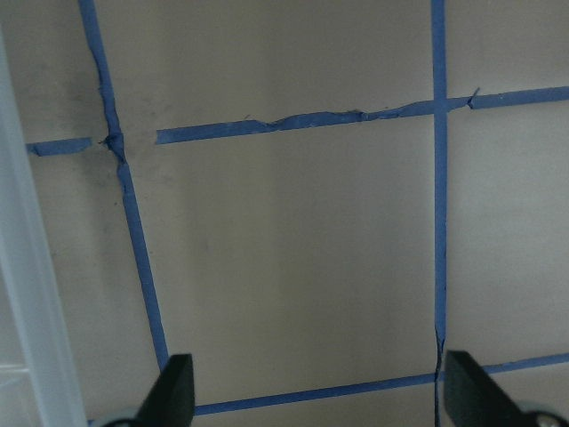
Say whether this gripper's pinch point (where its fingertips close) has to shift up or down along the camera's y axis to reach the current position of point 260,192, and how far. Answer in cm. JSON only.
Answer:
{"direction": "up", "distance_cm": 7.4}

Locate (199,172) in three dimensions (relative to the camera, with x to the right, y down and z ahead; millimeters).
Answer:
(-67, -29, 307)

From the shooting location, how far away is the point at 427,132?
31.1 centimetres

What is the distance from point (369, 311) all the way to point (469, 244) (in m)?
0.100

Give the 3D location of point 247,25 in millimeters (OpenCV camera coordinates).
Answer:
(-29, -127, 282)

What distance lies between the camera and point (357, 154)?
1.024 ft

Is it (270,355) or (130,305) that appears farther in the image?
(270,355)

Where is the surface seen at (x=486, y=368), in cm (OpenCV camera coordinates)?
(18.0, 14.4, 37.4)

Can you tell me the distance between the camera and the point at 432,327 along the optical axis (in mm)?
358

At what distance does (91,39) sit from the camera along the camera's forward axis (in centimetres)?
27.7

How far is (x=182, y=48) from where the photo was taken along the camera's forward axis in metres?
0.283

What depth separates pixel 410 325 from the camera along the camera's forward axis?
1.167 feet

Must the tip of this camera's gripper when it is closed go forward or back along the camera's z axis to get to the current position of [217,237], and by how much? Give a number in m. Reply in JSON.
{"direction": "forward", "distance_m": 0.162}

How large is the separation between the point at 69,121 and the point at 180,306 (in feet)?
0.533

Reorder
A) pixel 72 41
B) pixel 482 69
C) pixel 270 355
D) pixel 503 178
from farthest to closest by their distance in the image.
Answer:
pixel 270 355 → pixel 503 178 → pixel 482 69 → pixel 72 41

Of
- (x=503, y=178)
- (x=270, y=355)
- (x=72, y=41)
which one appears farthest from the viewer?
(x=270, y=355)

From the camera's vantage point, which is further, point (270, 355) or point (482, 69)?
point (270, 355)

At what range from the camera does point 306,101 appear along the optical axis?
11.77 inches

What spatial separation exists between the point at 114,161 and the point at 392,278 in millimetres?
237

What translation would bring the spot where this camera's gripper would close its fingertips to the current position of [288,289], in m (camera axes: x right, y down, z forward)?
(-0.012, 0.005, 0.178)

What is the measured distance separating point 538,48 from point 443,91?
0.250 ft

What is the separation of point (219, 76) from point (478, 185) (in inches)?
8.51

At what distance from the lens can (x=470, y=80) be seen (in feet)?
0.995

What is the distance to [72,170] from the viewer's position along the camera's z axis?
0.984 feet

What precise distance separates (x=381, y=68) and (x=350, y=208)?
0.347 ft

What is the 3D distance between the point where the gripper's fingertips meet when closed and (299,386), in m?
0.226

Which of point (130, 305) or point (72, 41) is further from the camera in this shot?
point (130, 305)
